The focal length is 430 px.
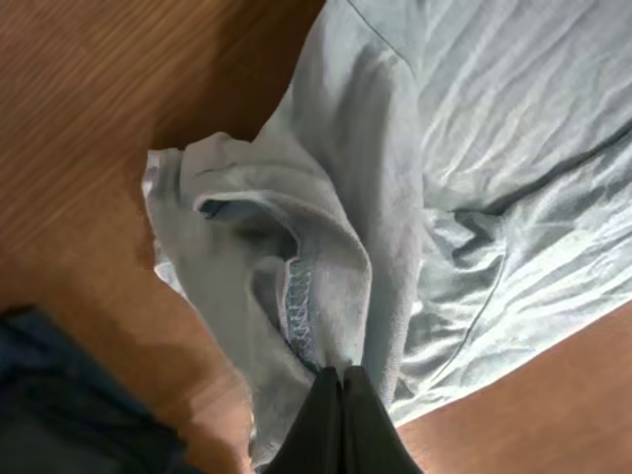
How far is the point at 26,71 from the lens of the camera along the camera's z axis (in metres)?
0.25

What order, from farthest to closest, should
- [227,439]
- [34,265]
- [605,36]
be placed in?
[227,439] > [34,265] > [605,36]

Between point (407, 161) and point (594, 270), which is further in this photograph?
point (594, 270)

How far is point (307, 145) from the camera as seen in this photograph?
0.23 metres

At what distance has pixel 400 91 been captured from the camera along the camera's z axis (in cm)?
21.5

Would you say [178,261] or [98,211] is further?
[98,211]

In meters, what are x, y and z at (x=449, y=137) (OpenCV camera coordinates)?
(0.077, -0.057, 0.240)

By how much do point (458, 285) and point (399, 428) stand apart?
13.4 centimetres

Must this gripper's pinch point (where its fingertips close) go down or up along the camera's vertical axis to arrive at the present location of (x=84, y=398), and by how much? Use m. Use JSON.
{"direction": "down", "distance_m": 0.072}

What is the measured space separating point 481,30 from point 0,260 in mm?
325

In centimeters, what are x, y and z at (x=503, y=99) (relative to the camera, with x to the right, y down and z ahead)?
(10.4, -7.7, 23.0)

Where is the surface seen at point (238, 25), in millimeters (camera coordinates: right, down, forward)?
(-40, -111, 228)

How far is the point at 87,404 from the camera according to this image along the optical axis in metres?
0.29

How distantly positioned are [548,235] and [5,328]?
342 millimetres

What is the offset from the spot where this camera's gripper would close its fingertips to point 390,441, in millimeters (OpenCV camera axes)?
(5, -4, -33)

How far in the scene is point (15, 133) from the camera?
0.26 metres

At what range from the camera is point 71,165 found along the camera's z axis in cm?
26.4

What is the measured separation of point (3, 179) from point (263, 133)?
0.17m

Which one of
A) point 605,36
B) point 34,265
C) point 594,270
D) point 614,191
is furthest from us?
point 34,265

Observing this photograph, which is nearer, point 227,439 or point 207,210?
point 207,210

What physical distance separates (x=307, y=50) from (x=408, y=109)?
0.196 ft

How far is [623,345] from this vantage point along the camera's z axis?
286 millimetres

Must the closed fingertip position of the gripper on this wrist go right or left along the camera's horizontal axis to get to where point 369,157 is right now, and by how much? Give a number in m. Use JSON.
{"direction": "right", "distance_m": 0.021}

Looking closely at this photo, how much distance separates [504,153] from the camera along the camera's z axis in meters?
0.24

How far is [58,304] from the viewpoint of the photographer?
0.989 ft

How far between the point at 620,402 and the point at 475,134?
239 mm

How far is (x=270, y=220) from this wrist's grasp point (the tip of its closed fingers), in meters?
0.15
